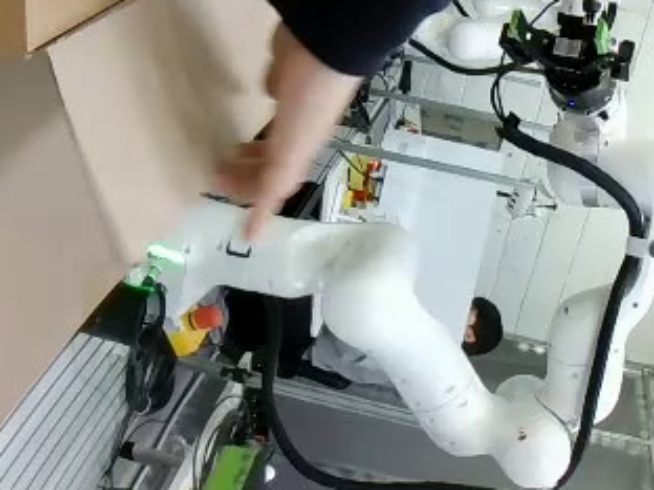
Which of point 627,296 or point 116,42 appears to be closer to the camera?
point 116,42

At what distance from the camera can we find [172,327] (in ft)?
3.752

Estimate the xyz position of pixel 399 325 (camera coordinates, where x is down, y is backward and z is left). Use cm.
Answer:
(10.4, -97.2, -9.2)

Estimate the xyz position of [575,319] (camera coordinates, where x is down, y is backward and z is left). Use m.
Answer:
(0.099, -0.984, -0.334)

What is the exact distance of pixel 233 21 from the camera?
55.7cm

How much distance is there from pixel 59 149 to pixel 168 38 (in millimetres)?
160

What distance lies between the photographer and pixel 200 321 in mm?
1168

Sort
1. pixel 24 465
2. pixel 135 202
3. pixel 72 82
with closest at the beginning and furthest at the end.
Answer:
pixel 72 82 → pixel 135 202 → pixel 24 465

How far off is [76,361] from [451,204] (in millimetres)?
1499

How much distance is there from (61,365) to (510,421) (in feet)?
1.980

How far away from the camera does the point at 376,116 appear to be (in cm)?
260.2

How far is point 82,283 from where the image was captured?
65.4 centimetres

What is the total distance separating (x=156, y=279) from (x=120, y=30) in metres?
0.681

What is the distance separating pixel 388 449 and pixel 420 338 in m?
2.608

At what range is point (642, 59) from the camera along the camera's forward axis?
10.573ft

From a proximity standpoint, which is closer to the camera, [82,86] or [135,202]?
[82,86]

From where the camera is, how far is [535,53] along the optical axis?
85.9 cm

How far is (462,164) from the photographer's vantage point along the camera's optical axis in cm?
215.7

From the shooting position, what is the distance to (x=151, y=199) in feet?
1.643

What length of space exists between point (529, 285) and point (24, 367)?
361.3 centimetres

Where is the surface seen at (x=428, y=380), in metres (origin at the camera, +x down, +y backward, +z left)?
(0.180, -0.997, -0.134)

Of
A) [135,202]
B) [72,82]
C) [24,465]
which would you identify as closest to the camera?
[72,82]

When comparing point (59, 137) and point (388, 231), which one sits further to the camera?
point (388, 231)
